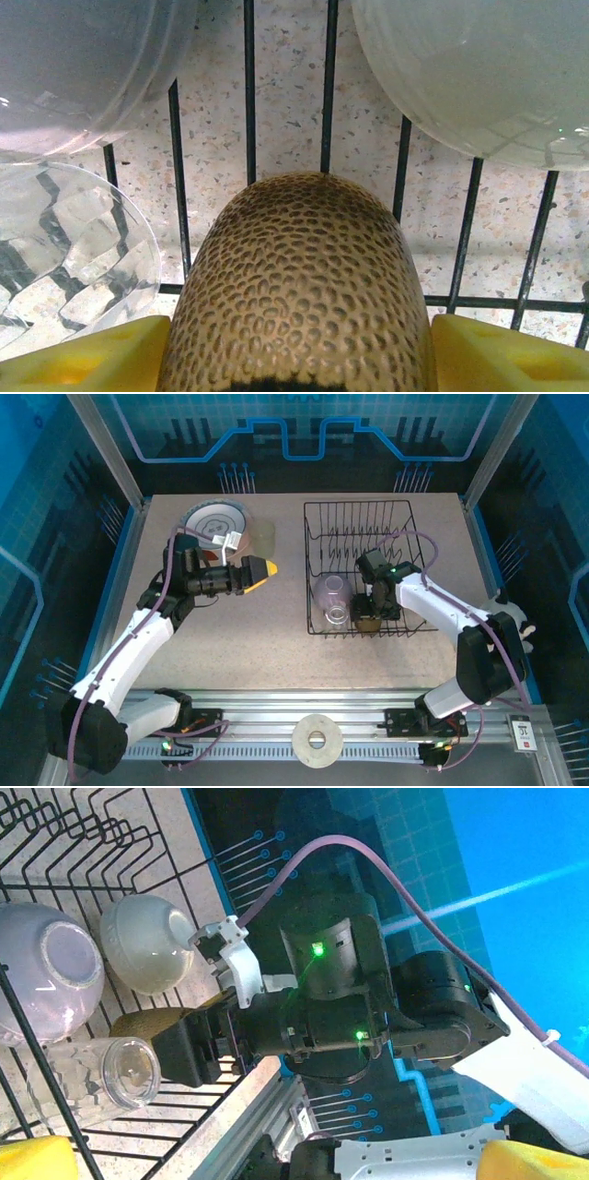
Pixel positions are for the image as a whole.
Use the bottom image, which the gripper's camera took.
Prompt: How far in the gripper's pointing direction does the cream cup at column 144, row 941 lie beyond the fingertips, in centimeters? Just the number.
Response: 32.6

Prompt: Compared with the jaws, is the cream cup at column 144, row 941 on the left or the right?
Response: left

